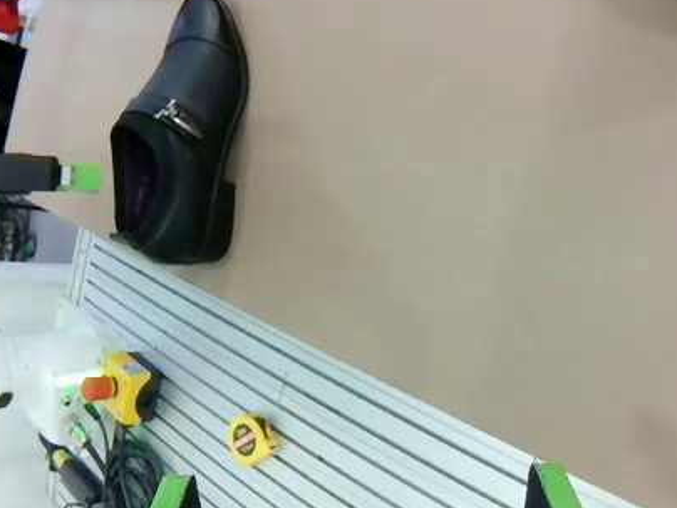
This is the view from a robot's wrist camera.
From this vantage point, how far off is the surface at [520, 185]? Use a full sentence.
From the lens, the surface at [520, 185] is about 390 mm away.

Which sits further from the lens, the surface at [649, 327] or the surface at [134, 366]? Use a full sentence.
In this photo, of the surface at [134, 366] and the surface at [649, 327], the more distant one is the surface at [134, 366].

Roughly how far is the surface at [520, 185] from the surface at [540, 5] in the actual scene? Use a full sentence.
A string stretched from the surface at [520, 185] to the surface at [540, 5] would measure 129 mm.

The surface at [235, 148] closer than the surface at [540, 5]? Yes or no?
no

Ranking the surface at [666, 317] and the surface at [451, 180] by distance from the camera, which comes out farther? Use a full sentence.
Out of the surface at [666, 317] and the surface at [451, 180], the one further from the camera is the surface at [451, 180].

Please give distance of the surface at [235, 148] from the surface at [649, 327]. Use a full sentence.
Taking depth into account, the surface at [235, 148] and the surface at [649, 327] are 386 mm apart.

I need the actual distance from the surface at [134, 366] to the surface at [451, 180], not the on-screen one. Use a full sentence.
The surface at [134, 366] and the surface at [451, 180] are 579 mm apart.

